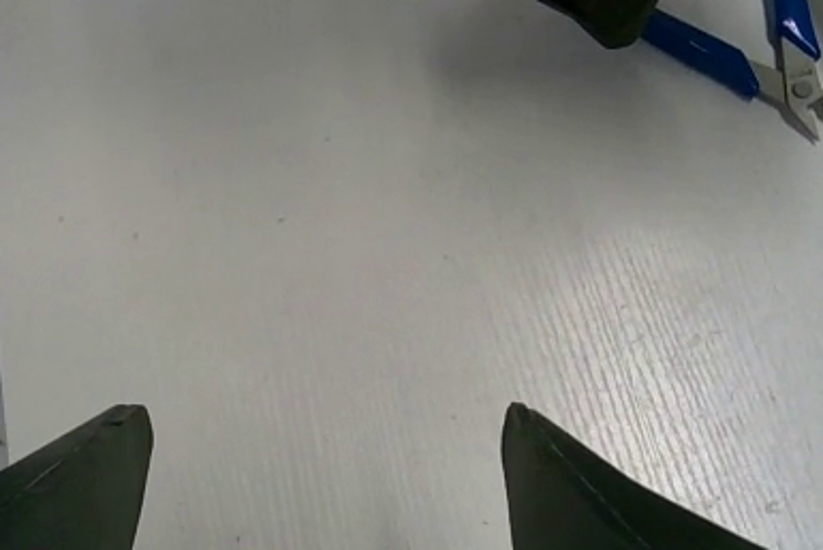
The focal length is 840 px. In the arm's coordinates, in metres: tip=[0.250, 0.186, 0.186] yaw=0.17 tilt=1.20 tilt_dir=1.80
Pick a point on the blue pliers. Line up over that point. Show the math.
Blue pliers: at (794, 88)
Spot straight below the gripper: (411, 520)
Gap right in the picture ≈ 0.155 m
Gap up in the picture ≈ 0.164 m
Picture right, in the arm's axes = (cos(yaw), sin(yaw)) = (cos(0.17), sin(0.17)) = (0.986, 0.169)
Picture up, in the arm's axes = (-sin(yaw), cos(yaw)) = (-0.169, 0.986)
Move = gap right * picture right + gap up * picture up = 0.155 * (0.986, 0.169) + 0.164 * (-0.169, 0.986) = (0.125, 0.188) m
New position = tip + move = (0.250, 0.186) + (0.125, 0.188) = (0.375, 0.374) m
Length of the move = sqrt(0.125^2 + 0.188^2) = 0.226 m
Lined up to begin with (within 0.02 m)? 0.226 >= 0.02, so no
